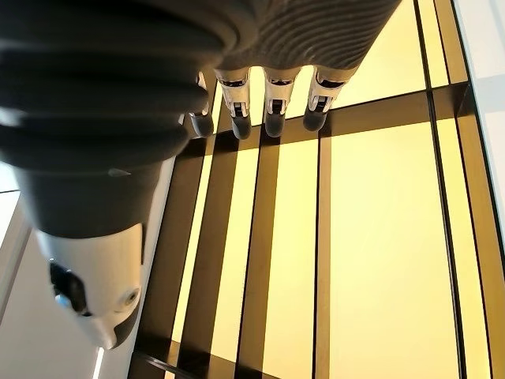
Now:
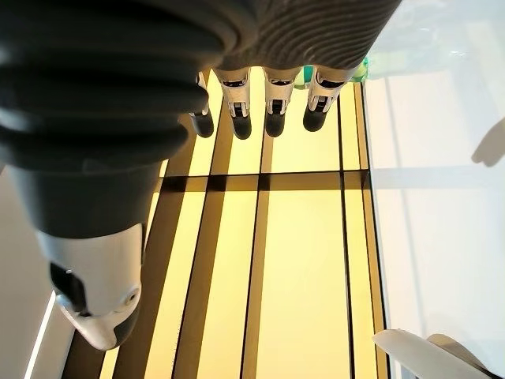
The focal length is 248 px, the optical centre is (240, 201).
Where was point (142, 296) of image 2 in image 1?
[206, 255]
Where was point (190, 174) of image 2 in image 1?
hidden
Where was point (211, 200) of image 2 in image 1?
[265, 155]
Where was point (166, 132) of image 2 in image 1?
on the gripper
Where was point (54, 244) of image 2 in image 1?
on the gripper
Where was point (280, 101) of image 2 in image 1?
on the gripper
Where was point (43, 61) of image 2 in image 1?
on the gripper
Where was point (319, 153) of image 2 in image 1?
[395, 80]
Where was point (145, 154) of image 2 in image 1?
on the gripper
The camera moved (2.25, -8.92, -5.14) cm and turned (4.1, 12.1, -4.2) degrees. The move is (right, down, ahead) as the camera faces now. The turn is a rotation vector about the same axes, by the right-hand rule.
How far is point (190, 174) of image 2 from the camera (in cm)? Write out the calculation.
Match in image 1: hidden, so can't triangulate
Depth by eye ~ 91.0 cm
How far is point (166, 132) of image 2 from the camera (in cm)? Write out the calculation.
Match in image 1: it moves with the camera, so can't triangulate
Depth by eye ~ 6.2 cm
